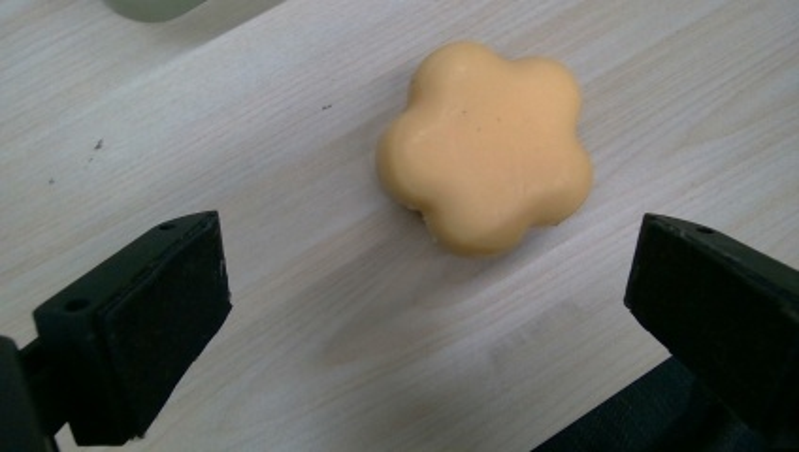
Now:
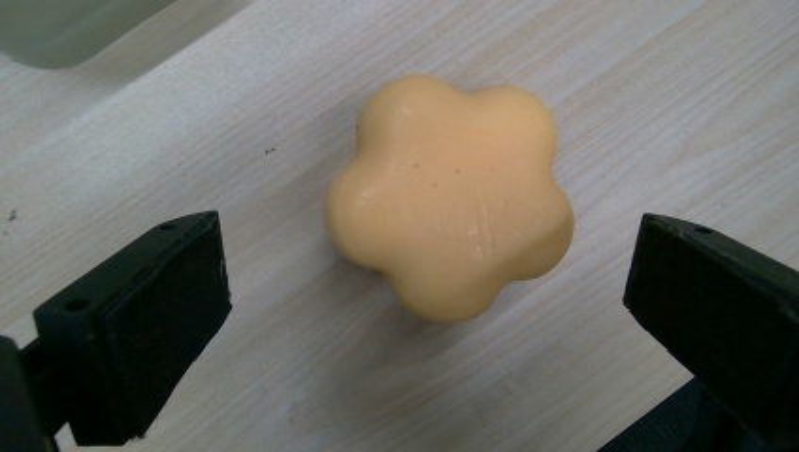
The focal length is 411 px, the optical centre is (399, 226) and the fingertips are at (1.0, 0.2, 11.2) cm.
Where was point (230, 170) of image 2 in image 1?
[291, 121]
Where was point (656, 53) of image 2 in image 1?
[666, 52]
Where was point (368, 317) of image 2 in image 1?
[402, 261]
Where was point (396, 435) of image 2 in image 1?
[418, 374]
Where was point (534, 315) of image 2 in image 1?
[549, 272]
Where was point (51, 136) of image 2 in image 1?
[140, 78]
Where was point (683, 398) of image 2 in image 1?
[676, 372]
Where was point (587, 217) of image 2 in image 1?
[600, 189]
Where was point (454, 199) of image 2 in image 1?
[494, 143]
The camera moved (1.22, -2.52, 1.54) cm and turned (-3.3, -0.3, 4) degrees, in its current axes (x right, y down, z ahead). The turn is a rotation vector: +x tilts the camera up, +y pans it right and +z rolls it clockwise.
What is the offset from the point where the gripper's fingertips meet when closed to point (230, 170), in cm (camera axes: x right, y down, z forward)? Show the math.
In image 1: (291, 121)
Lens distortion: small
Without the rotation = (291, 121) rotated by (3.3, 0.3, -4) degrees = (284, 103)
Disparity in y = 103 - 170 = -67 px
Pixels from centre = 103 - 226 = -123 px
Depth = (focal length * move down - pixels from centre * move ahead) / disparity = (411 * (-2.52) - (-123) * 1.54) / (-67) = (-1035.72 - (-189.42)) / (-67) = -846.3 / (-67) = 12.6 cm
Right of the camera = (x - centre x) * depth / focal length = (230 - 399) * 12.6 / 411 = -5.2 cm
Down from the camera = (y - centre y) * depth / focal length = (170 - 226) * 12.6 / 411 = -1.7 cm
From the fingertips = (right, down, depth) - fingertips = (-5.2, -1.7, 12.6) - (1.0, 0.2, 11.2) = (-6.2, -1.9, 1.4) cm
Between the fingers? no
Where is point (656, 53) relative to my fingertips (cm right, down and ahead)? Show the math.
In image 1: (666, 52)
Lens distortion: small
Without the rotation = (666, 52) rotated by (3.3, 0.3, -4) degrees = (663, 4)
Disparity in y = 4 - 53 = -49 px
Pixels from centre = 4 - 226 = -222 px
Depth = (focal length * move down - pixels from centre * move ahead) / disparity = (411 * (-2.52) - (-222) * 1.54) / (-49) = (-1035.72 - (-341.88)) / (-49) = -693.84 / (-49) = 14.2 cm
Right of the camera: about 9.0 cm
Down from the camera: about -6.1 cm
From the fingertips = (right, down, depth) - fingertips = (9.0, -6.1, 14.2) - (1.0, 0.2, 11.2) = (8.0, -6.3, 3.0) cm
Between the fingers? no
